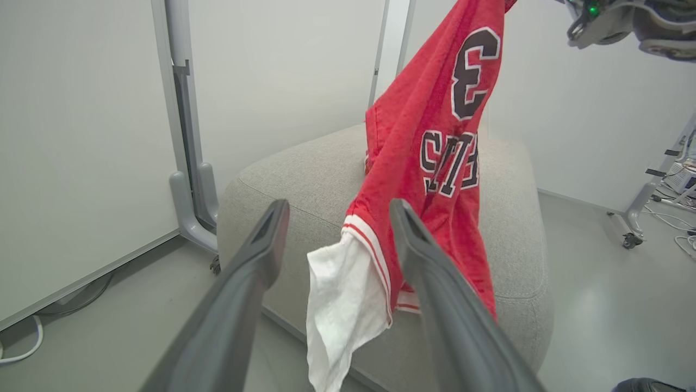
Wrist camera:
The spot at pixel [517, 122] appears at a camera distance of 1249 mm.
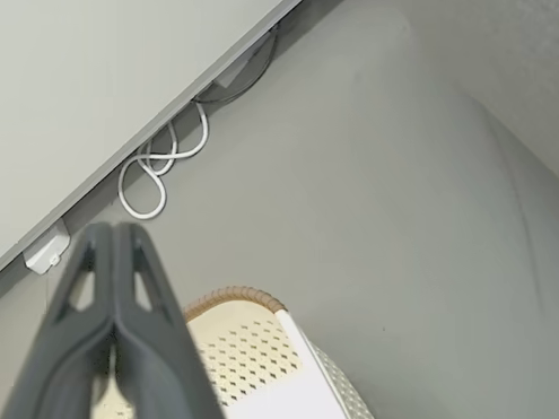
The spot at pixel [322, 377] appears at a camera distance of 375 mm.
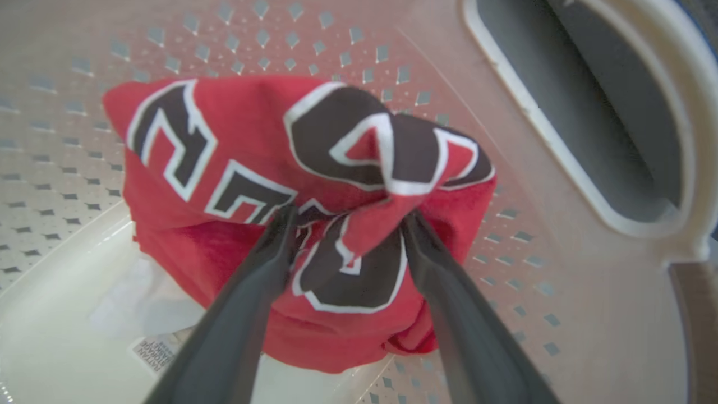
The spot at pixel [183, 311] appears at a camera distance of 173 mm.
